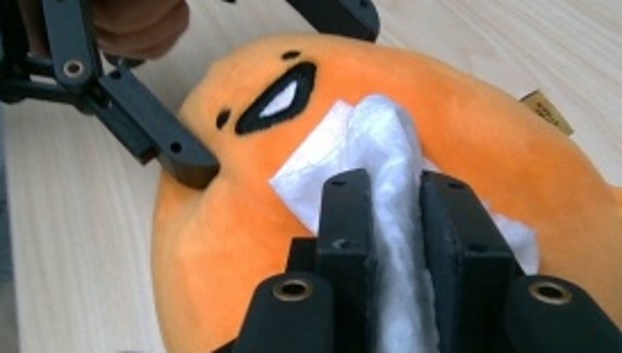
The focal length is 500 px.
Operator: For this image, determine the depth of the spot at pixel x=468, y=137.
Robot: 11.3 cm
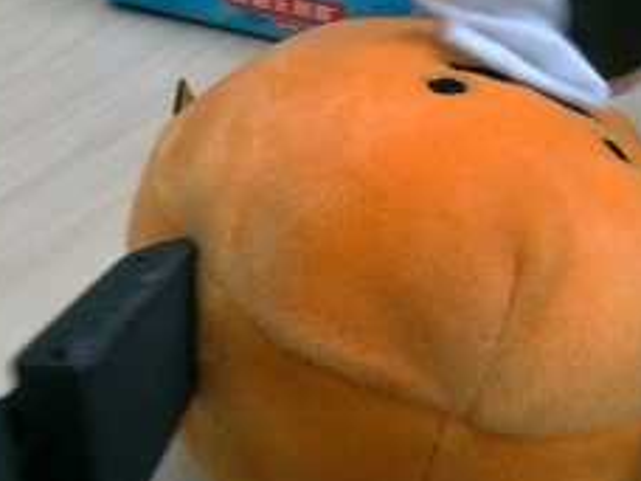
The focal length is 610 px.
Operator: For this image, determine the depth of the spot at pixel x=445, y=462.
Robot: 7.1 cm
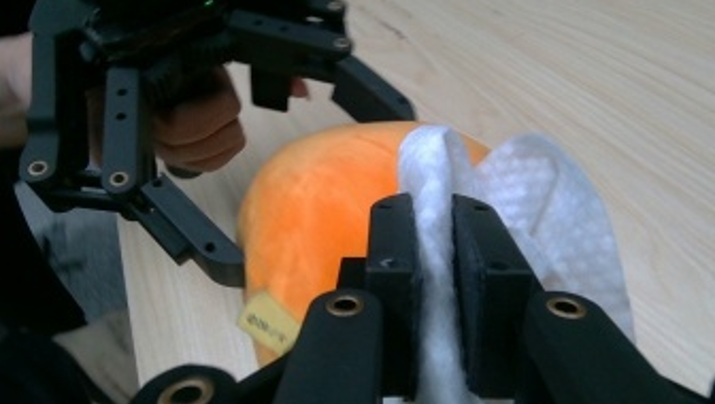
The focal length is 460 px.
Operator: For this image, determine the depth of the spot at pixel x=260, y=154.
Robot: 33.7 cm
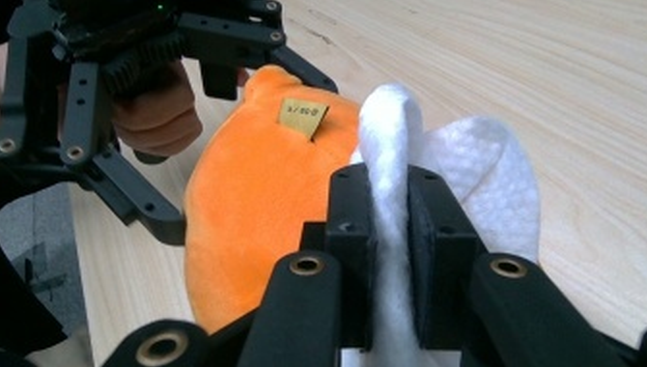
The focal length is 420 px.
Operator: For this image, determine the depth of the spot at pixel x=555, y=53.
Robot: 29.4 cm
